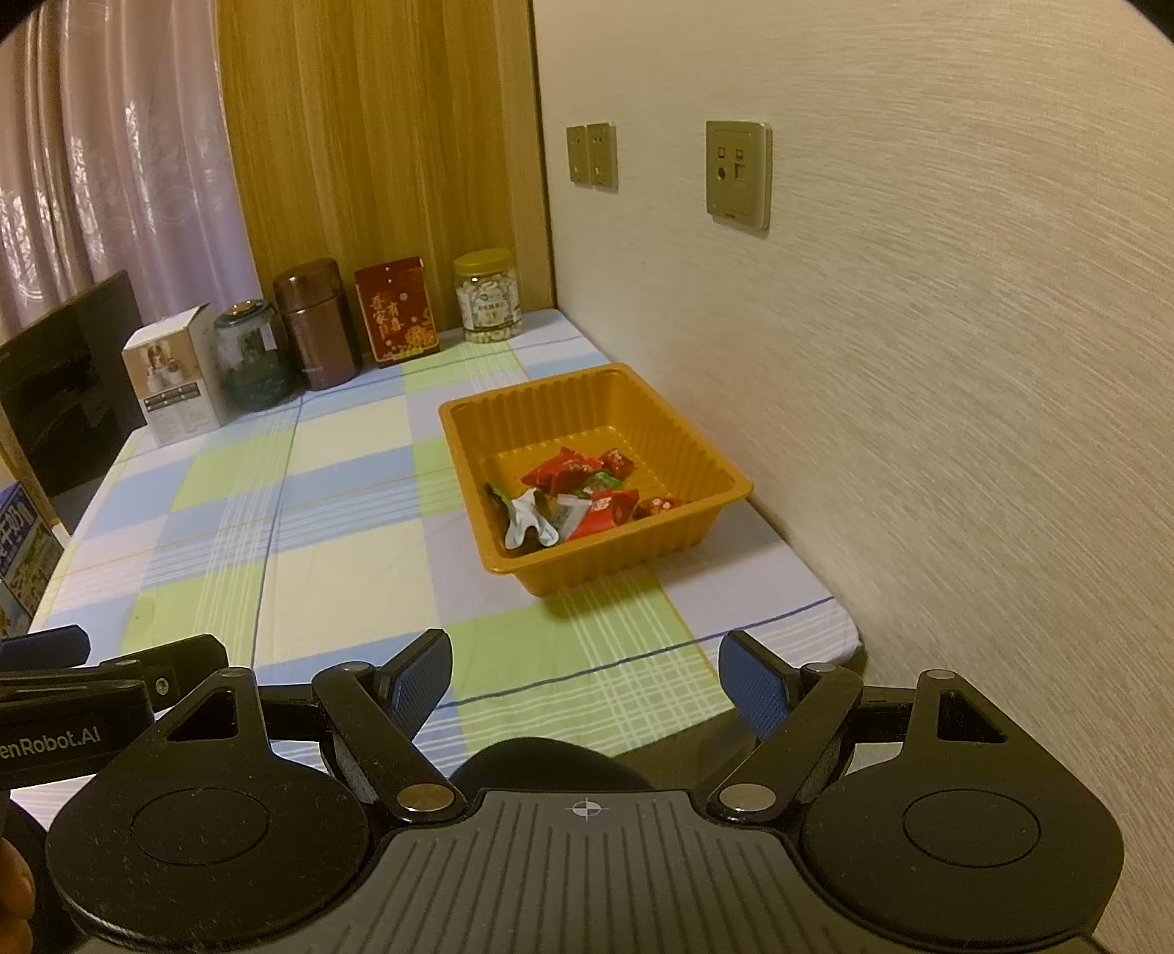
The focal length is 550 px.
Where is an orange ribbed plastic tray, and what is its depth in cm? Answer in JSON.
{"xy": [503, 432], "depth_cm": 58.5}
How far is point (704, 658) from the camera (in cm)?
37.2
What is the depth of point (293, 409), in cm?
75.4
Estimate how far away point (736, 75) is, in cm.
31.0
